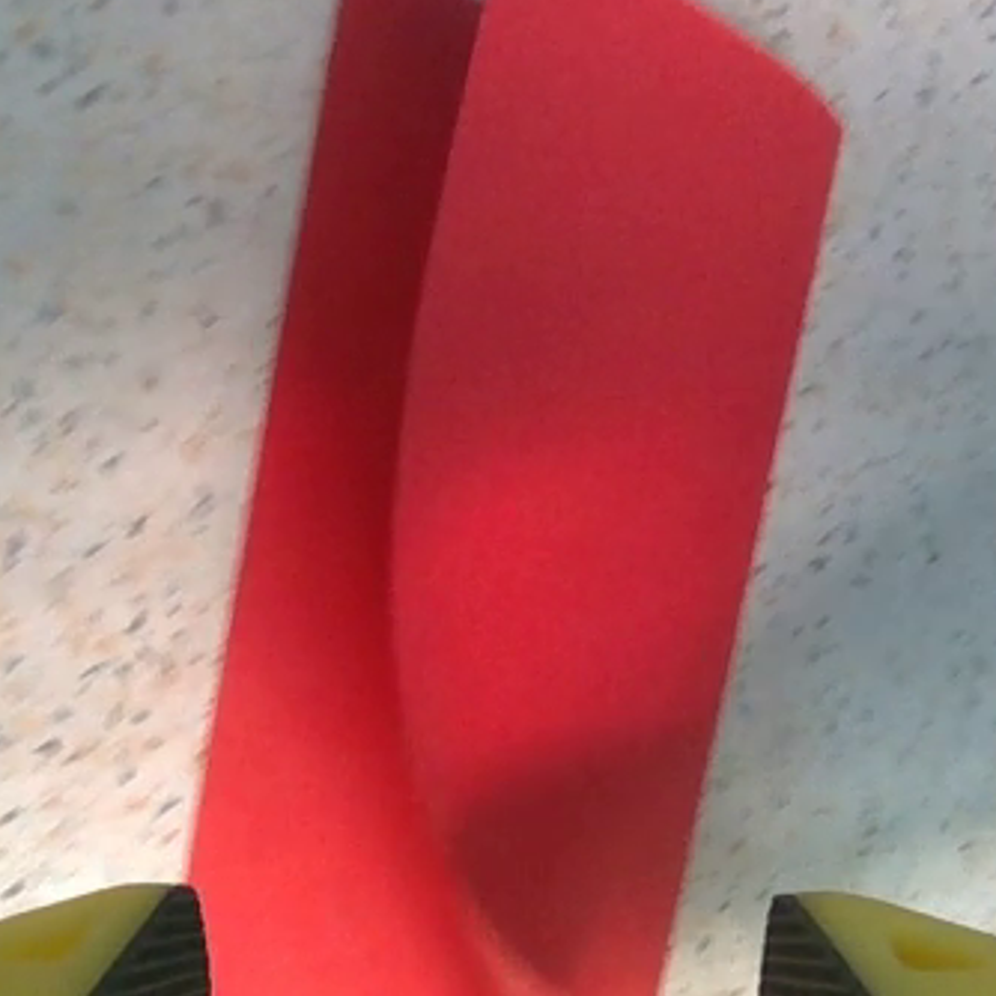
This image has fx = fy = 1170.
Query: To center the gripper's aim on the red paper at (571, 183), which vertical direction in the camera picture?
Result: up
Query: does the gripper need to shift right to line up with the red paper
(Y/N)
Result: Y
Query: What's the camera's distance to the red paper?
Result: ~195 mm
